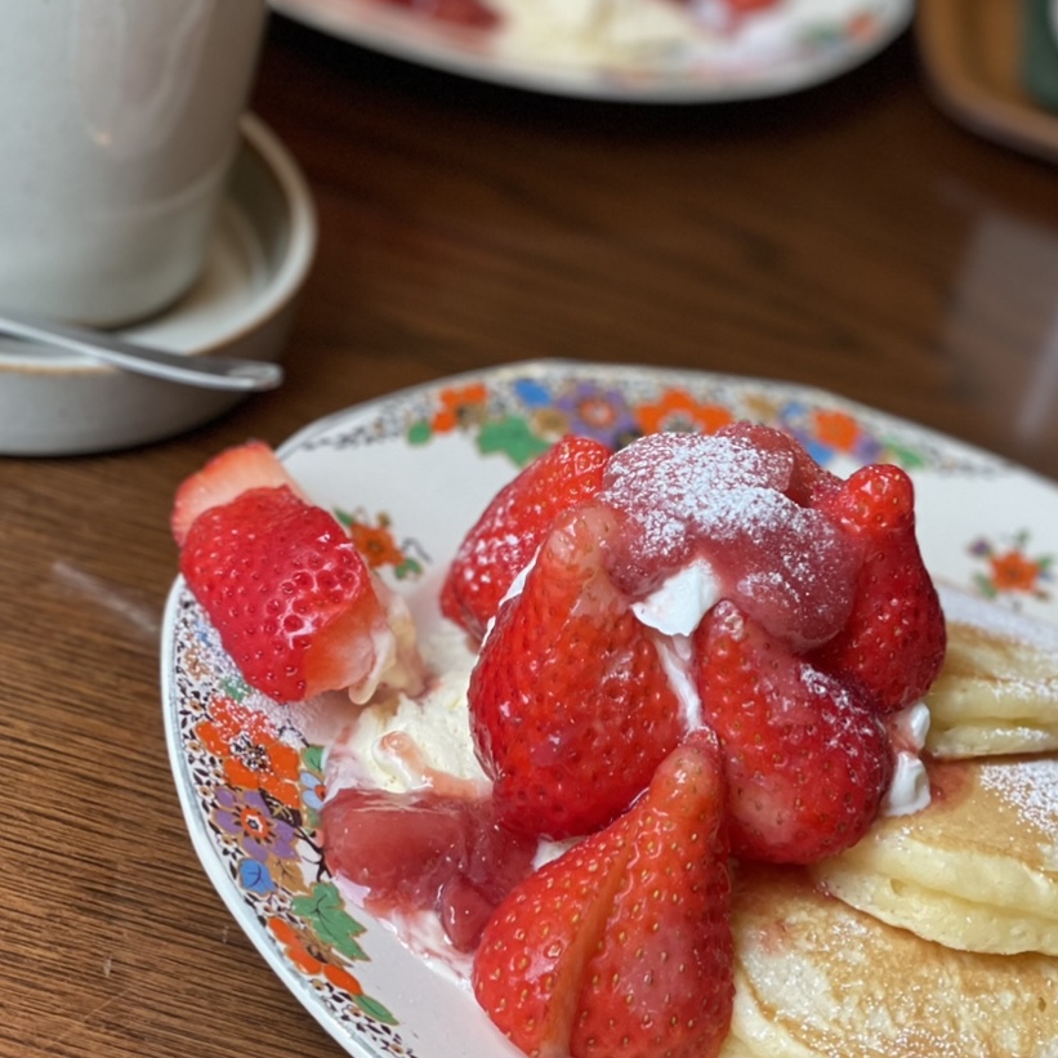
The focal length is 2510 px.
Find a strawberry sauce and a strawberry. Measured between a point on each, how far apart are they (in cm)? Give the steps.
Strawberry sauce: pixel (425, 855), depth ≈ 40.0 cm
Strawberry: pixel (570, 692), depth ≈ 38.4 cm
Gap across the image ≈ 3.6 cm
Depth gap = 40.0 - 38.4 = 1.6 cm
Distance = √(gap across the image² + depth gap²) = √(3.6² + 1.6²) = 3.9 cm
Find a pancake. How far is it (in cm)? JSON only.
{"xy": [1026, 857], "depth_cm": 40.0}
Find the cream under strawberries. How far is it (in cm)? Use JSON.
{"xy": [445, 726], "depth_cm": 41.9}
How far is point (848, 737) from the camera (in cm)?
39.3
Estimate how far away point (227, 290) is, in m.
0.533
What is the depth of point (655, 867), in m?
0.375
